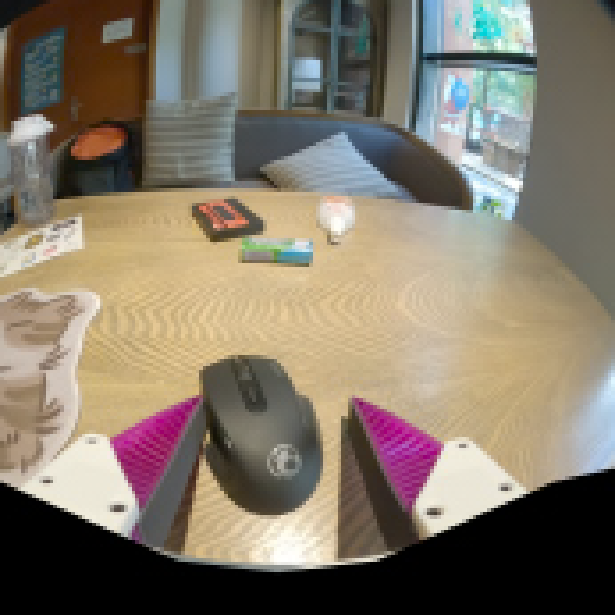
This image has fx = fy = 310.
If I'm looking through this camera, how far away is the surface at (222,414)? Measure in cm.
16.8
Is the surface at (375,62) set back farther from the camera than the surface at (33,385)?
Yes.
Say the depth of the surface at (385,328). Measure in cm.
29.8
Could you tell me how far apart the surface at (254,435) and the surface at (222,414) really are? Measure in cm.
2.3
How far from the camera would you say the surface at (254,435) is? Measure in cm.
16.0
